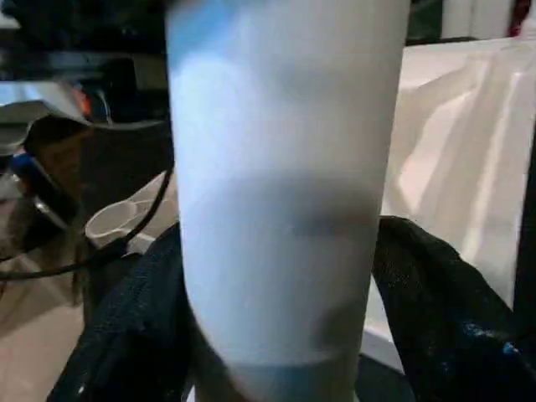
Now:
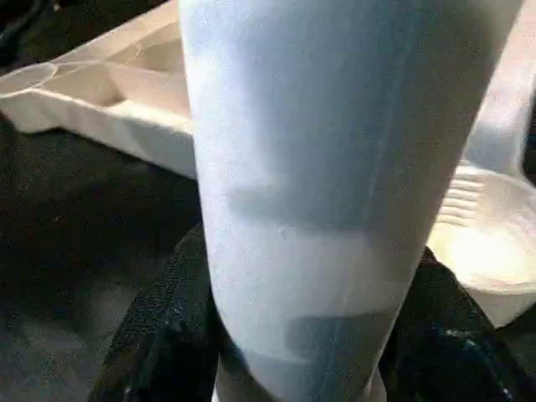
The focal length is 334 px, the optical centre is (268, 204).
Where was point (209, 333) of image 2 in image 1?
on the gripper
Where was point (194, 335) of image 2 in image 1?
on the gripper
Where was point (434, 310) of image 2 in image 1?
on the gripper
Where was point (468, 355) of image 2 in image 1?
on the gripper
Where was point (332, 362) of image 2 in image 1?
out of view
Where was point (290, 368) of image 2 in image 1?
out of view
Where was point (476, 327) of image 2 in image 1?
on the gripper
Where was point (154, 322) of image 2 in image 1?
on the gripper
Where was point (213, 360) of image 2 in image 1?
on the gripper
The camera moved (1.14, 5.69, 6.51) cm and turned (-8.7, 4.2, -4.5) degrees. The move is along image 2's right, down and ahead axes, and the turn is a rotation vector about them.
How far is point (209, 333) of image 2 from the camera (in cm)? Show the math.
In image 1: it moves with the camera, so can't triangulate
Depth by eye ≈ 6.9 cm
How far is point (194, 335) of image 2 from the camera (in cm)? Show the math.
In image 1: it moves with the camera, so can't triangulate
Depth by eye ≈ 6.4 cm
